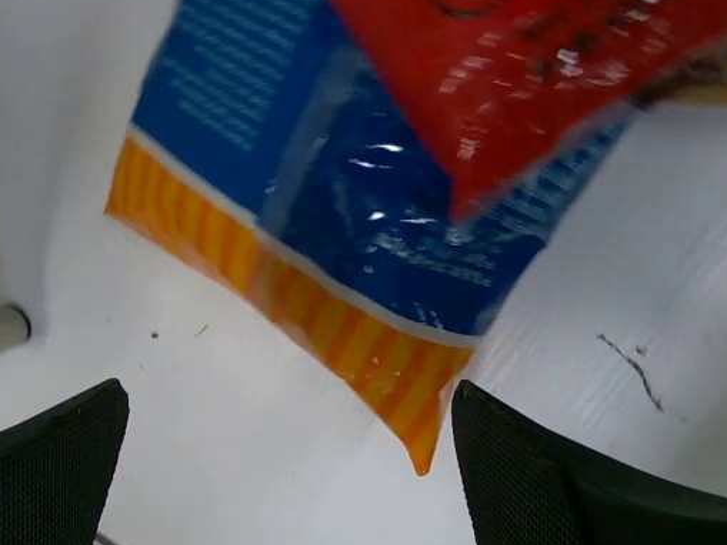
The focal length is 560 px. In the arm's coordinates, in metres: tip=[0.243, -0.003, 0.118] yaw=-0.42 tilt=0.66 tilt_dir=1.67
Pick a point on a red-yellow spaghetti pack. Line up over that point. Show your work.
Red-yellow spaghetti pack: at (537, 66)
Spot straight below the gripper: (337, 339)
Offset right in the picture ≈ 0.053 m
Offset up in the picture ≈ 0.080 m
Picture right, in the arm's axes = (cos(yaw), sin(yaw)) = (cos(-0.42), sin(-0.42)) = (0.913, -0.408)
Picture up, in the arm's axes = (-sin(yaw), cos(yaw)) = (0.408, 0.913)
Move = offset right * picture right + offset up * picture up = 0.053 * (0.913, -0.408) + 0.080 * (0.408, 0.913) = (0.081, 0.051) m
Target = tip + move = (0.243, -0.003) + (0.081, 0.051) = (0.324, 0.048) m
Distance to move = sqrt(0.081^2 + 0.051^2) = 0.096 m
Already lined up (within 0.02 m)? 0.096 >= 0.02, so no
